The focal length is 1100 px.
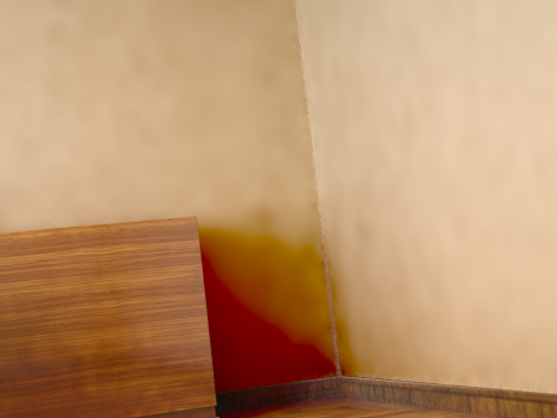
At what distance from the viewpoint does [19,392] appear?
4.40 m

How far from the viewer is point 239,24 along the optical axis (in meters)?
5.41

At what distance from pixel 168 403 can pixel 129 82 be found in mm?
1535

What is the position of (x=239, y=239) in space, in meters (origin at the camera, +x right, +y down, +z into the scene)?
(-0.19, 0.15, 5.30)

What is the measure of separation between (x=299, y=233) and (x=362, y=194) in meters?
0.50

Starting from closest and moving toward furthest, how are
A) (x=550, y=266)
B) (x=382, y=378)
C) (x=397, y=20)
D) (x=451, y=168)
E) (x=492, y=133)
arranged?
(x=550, y=266)
(x=492, y=133)
(x=451, y=168)
(x=397, y=20)
(x=382, y=378)

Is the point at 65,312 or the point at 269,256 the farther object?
the point at 269,256

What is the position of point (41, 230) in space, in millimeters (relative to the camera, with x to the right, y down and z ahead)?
(-980, 90, 4499)

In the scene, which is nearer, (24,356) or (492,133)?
(492,133)

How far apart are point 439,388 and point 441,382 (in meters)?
0.03

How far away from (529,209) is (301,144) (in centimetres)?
178

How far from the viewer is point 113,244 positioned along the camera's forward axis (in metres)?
4.61

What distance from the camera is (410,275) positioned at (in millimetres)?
4689

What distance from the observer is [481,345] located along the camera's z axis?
424cm

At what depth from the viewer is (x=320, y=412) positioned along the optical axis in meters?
4.82

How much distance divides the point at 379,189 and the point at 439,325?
70 cm

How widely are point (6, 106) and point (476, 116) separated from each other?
213cm

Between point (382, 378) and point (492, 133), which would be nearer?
point (492, 133)

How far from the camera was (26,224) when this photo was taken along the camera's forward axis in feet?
16.1

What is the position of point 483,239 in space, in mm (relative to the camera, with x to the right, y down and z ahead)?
(762, 112, 4167)

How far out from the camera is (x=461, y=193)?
4274mm

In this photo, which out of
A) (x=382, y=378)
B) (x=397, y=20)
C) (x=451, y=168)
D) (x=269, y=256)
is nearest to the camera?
(x=451, y=168)

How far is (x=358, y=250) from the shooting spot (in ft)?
16.8
